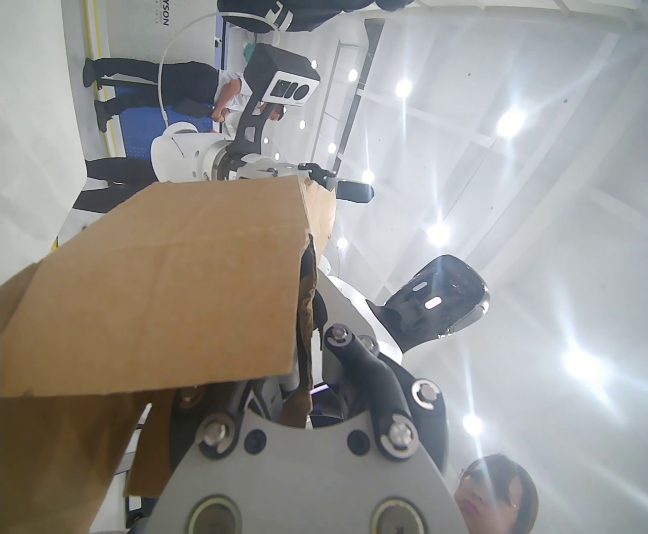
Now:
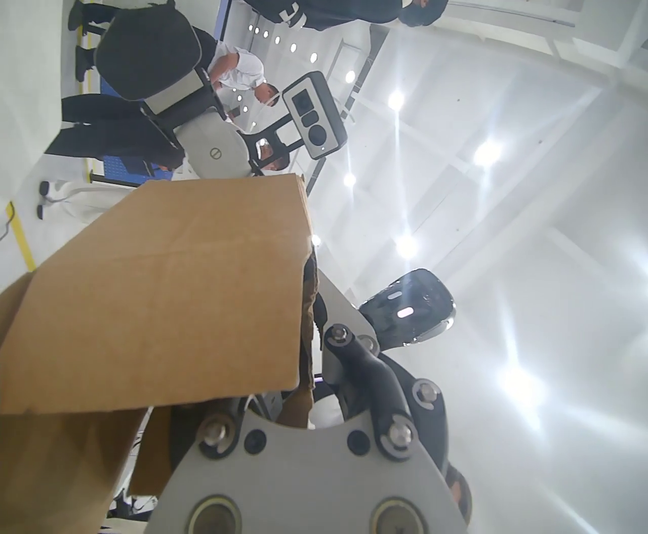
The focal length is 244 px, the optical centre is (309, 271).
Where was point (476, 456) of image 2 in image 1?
[544, 448]
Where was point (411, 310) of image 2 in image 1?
[439, 300]
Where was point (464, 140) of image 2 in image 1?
[483, 114]
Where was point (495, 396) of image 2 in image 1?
[558, 382]
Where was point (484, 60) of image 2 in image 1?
[488, 29]
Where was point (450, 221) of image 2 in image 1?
[481, 200]
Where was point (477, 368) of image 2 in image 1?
[535, 354]
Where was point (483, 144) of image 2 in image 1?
[504, 114]
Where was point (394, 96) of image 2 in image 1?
[401, 84]
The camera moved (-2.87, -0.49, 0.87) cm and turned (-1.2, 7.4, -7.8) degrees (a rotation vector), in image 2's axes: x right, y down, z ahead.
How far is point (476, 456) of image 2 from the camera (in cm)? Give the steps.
Match in image 1: (544, 448)
Lens distortion: too large to triangulate
Estimated depth ~ 304.9 cm
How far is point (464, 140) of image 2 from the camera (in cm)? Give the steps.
Match in image 1: (483, 114)
Lens distortion: too large to triangulate
Estimated depth ~ 359.9 cm
